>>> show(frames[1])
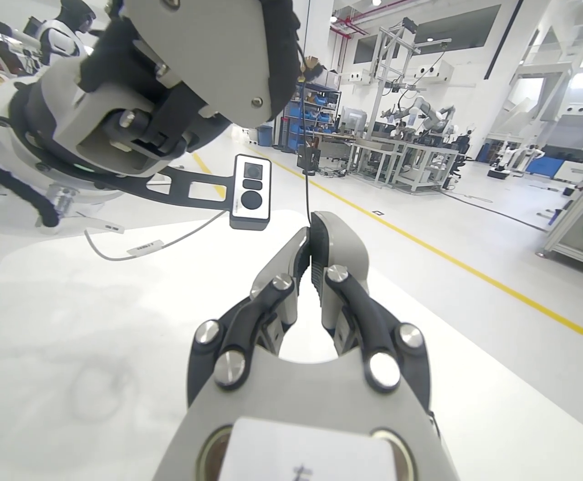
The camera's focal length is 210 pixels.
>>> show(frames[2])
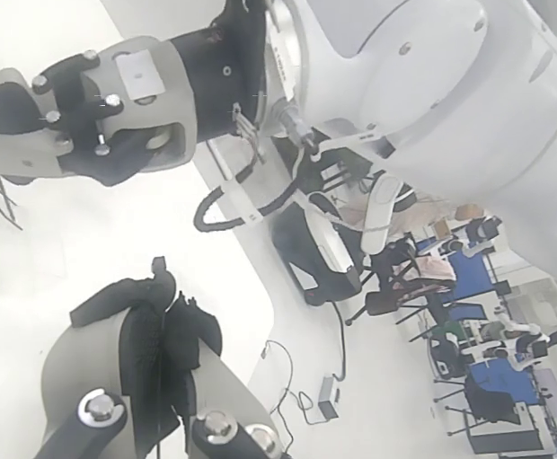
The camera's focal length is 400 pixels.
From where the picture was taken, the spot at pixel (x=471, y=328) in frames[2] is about 4.544m away.
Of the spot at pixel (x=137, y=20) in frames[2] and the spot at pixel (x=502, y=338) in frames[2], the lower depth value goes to the spot at pixel (x=137, y=20) in frames[2].
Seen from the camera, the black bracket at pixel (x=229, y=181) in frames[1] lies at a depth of 0.182m.
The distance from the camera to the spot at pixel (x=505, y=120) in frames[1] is 5.111m.
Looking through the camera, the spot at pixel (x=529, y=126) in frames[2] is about 0.298m away.
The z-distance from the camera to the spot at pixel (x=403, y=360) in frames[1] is 0.061m.
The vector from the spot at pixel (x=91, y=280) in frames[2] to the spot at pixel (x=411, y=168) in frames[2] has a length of 0.286m.
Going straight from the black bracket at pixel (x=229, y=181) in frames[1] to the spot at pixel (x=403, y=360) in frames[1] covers 0.177m.
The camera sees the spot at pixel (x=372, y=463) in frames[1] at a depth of 0.040m.
